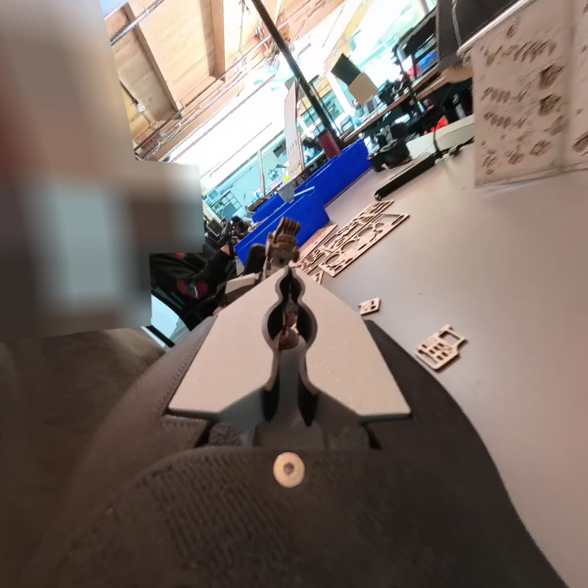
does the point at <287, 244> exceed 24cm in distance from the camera Nope
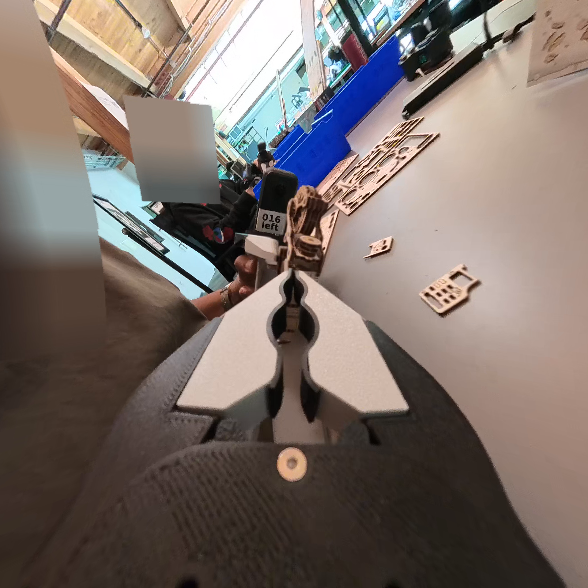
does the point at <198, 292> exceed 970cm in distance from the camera Nope
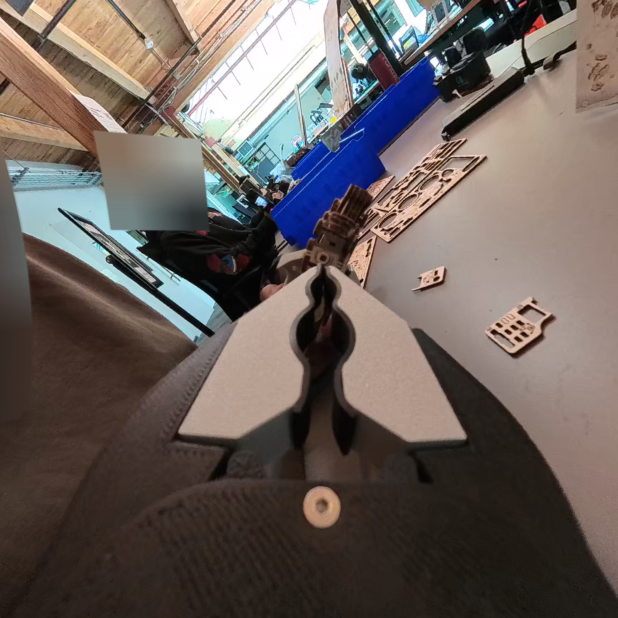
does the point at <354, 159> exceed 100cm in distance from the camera Nope
